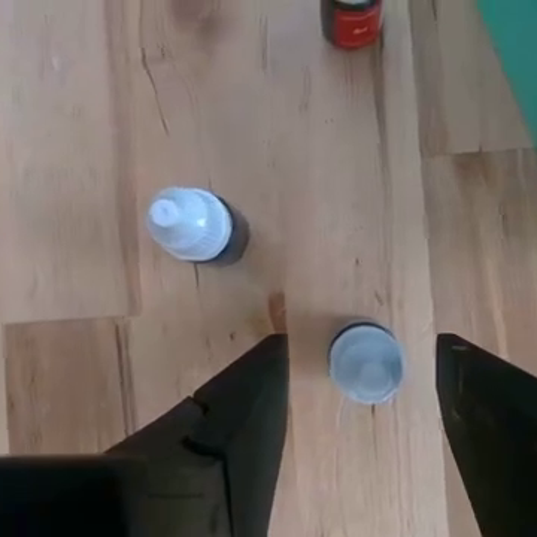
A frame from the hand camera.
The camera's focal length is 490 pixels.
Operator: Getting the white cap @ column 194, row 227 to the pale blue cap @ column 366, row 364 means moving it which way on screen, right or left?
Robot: right
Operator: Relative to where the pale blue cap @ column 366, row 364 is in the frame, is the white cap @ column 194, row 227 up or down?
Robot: up
